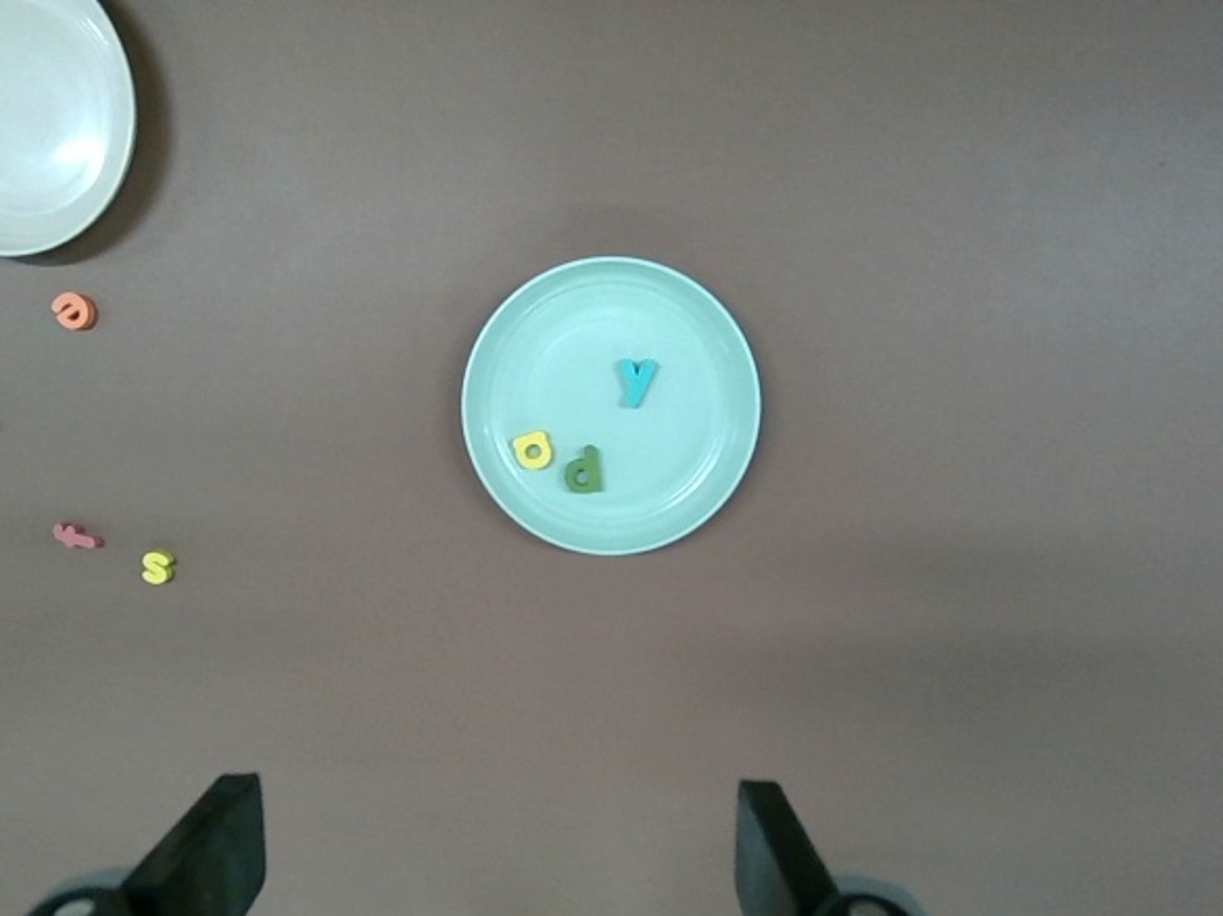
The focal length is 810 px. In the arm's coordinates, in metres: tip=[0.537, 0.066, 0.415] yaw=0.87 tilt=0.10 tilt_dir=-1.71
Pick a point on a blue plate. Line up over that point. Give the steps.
Blue plate: at (612, 380)
Going straight down, the gripper lands at: (591, 488)
Error right in the image ≈ 0.015 m
Error up in the image ≈ 0.075 m
Image right, in the arm's axes = (cos(yaw), sin(yaw)) = (cos(0.87), sin(0.87)) = (0.645, 0.764)
Image up, in the arm's axes = (-sin(yaw), cos(yaw)) = (-0.764, 0.645)
Move = error right × image right + error up × image up = 0.015 × (0.645, 0.764) + 0.075 × (-0.764, 0.645) = (-0.048, 0.060) m
Target = tip + move = (0.537, 0.066) + (-0.048, 0.060) = (0.489, 0.126) m
Distance to move = √((-0.048)² + 0.060²) = 0.077 m
Lined up already (within 0.02 m)? 0.077 ≥ 0.02, so no
